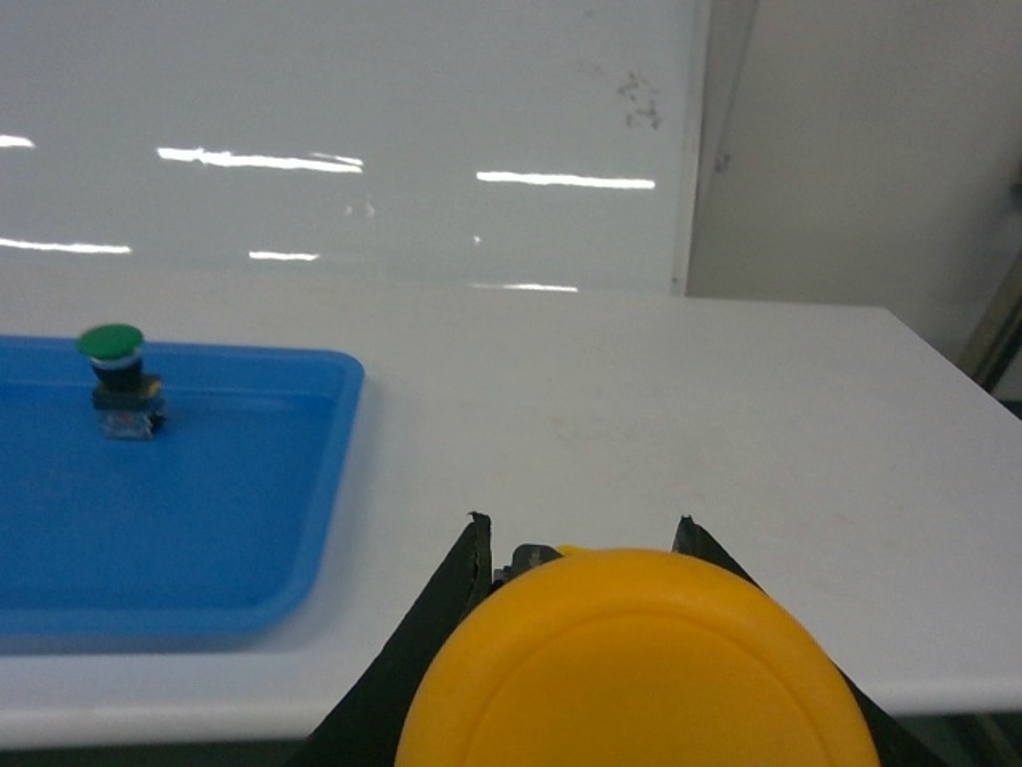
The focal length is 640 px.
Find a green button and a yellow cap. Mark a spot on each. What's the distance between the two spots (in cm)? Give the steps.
Green button: at (107, 342), depth: about 41.5 cm
Yellow cap: at (647, 659), depth: about 6.5 cm
Gap across the image: about 29.4 cm
Depth gap = 41.5 - 6.5 = 35.0 cm
Straight-line distance = sqrt(gap across the image^2 + depth gap^2) = sqrt(29.4^2 + 35.0^2) = 45.7 cm
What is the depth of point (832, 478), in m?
0.510
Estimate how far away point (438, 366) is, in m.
0.579
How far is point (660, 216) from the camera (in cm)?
74.7
